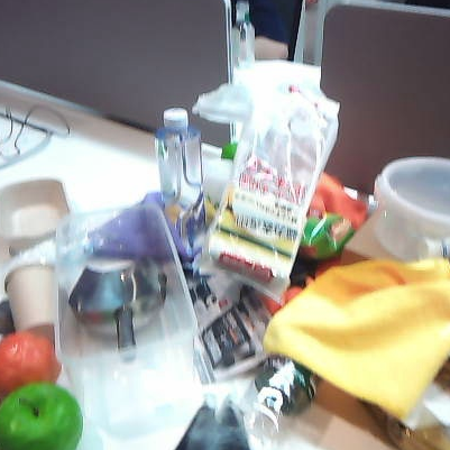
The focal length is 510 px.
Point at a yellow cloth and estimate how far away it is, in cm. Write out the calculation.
Position in the image: (375, 325)
Edges: (313, 283), (449, 353)
Size in the image = √((449 - 313)² + (353 - 283)²) = 153 px
Physical size ≈ 17.0 cm
Depth = focal length × physical size / size in the image = 510 × 17.0 / 153 = 56.7 cm
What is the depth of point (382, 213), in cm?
64.2
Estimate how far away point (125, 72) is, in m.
1.142
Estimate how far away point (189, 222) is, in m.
0.735
